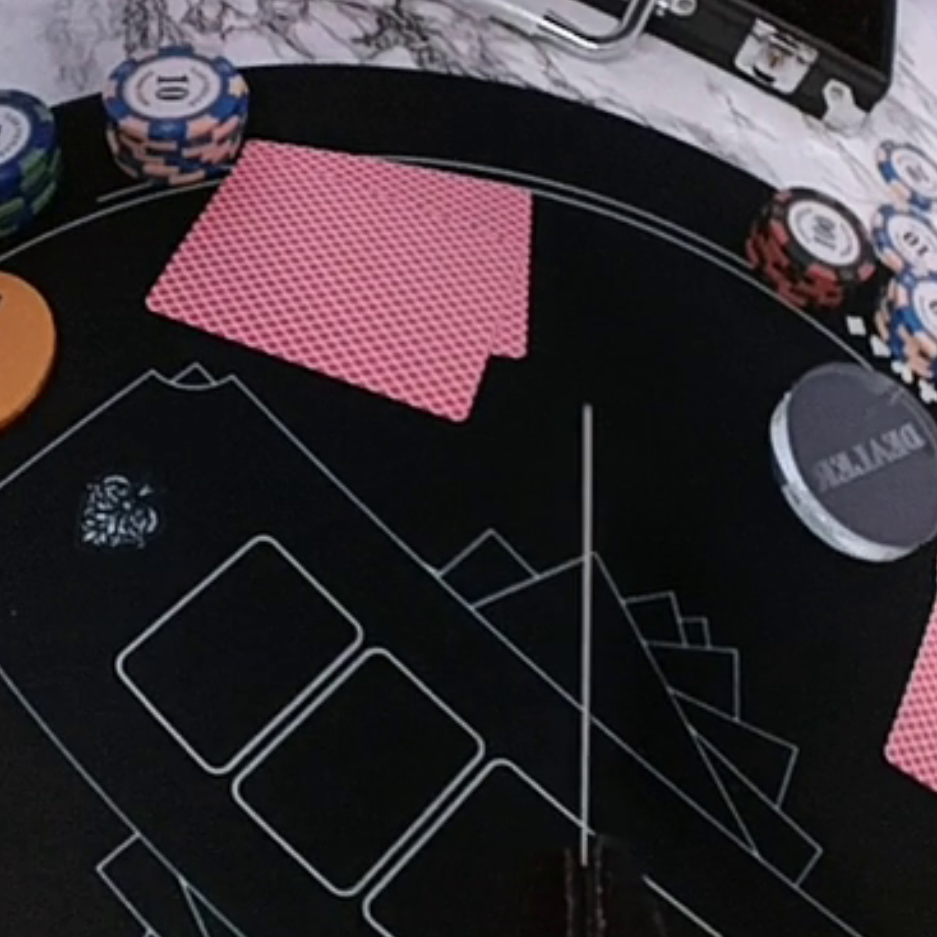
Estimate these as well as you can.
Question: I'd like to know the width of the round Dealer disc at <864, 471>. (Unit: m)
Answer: Probably around 0.059 m.

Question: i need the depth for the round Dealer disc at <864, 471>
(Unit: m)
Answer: Roughly 0.240 m from the viewpoint.

